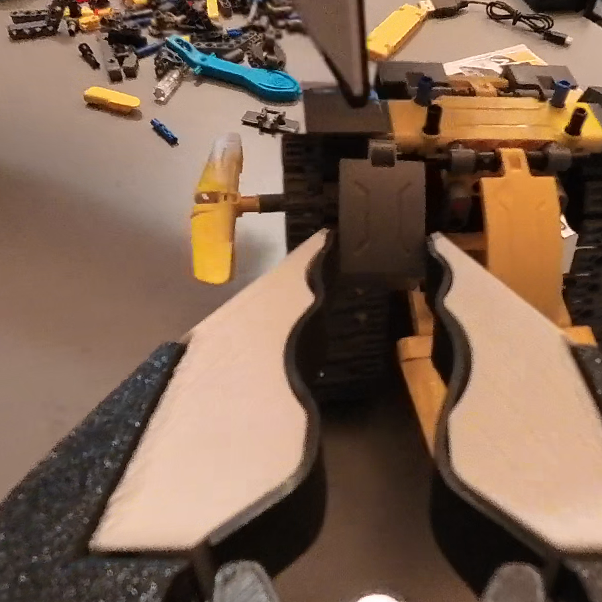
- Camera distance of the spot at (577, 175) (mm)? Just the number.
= 178
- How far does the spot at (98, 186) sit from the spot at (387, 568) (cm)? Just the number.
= 26.3
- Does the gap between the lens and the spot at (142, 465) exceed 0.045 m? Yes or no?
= Yes
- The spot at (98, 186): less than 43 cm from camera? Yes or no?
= Yes
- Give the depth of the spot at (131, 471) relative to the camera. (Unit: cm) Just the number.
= 7.7
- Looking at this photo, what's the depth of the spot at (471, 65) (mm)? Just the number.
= 414
